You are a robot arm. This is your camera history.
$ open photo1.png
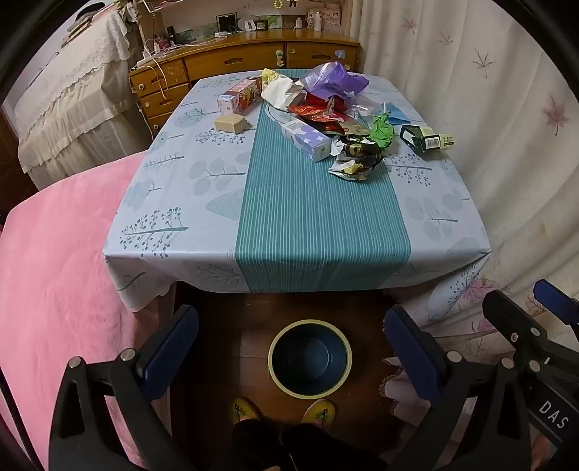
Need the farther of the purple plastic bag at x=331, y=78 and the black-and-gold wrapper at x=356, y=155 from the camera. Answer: purple plastic bag
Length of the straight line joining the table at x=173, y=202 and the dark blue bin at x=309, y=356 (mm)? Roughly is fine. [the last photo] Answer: 722
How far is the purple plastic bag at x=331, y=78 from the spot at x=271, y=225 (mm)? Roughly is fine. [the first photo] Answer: 336
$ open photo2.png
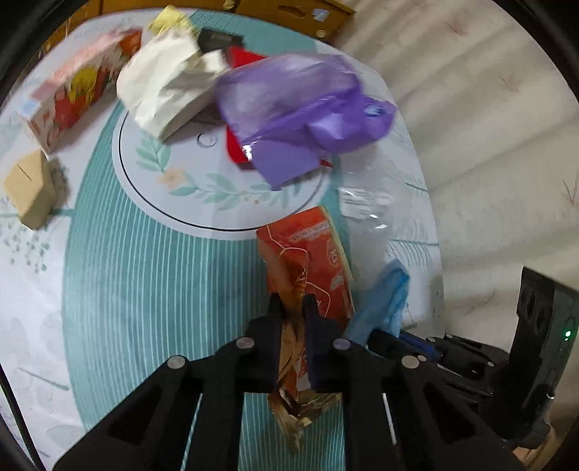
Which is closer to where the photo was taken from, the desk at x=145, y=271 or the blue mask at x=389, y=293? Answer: desk
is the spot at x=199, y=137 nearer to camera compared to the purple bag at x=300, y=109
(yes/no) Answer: No.
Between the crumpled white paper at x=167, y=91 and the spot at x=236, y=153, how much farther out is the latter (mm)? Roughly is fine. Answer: 53
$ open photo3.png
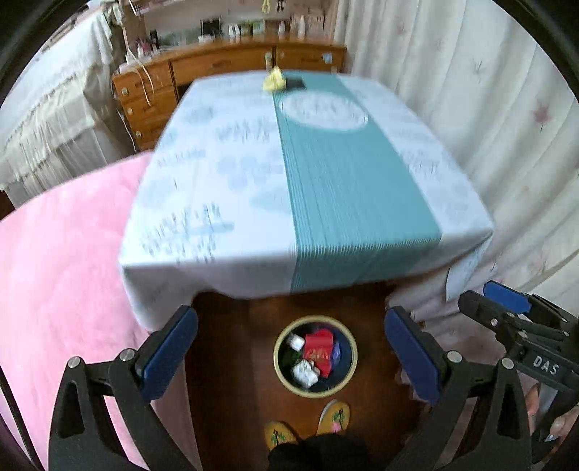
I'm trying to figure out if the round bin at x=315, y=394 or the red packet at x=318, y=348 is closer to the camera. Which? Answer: round bin
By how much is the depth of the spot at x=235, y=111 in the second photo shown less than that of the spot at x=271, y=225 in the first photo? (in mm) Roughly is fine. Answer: 162
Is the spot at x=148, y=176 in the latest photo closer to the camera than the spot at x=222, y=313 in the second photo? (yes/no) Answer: No.
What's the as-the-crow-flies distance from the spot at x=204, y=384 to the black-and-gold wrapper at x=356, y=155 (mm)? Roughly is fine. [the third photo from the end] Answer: 926
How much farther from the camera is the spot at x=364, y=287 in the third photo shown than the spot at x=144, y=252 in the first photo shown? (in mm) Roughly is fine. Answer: 647
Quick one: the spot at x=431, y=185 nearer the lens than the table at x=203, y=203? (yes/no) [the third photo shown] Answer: No.
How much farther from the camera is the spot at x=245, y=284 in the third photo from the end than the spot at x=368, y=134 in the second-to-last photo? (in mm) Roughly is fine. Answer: 214
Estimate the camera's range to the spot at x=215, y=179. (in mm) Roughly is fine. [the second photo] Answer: 147
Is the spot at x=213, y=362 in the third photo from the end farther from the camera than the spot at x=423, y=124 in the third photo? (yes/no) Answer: Yes.
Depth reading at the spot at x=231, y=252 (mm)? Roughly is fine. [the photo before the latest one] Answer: 142
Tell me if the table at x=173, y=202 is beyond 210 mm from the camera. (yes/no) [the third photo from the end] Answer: Yes.
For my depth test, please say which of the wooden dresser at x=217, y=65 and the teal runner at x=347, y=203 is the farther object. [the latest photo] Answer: wooden dresser
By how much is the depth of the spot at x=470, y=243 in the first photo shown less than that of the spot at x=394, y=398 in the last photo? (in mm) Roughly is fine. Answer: 405
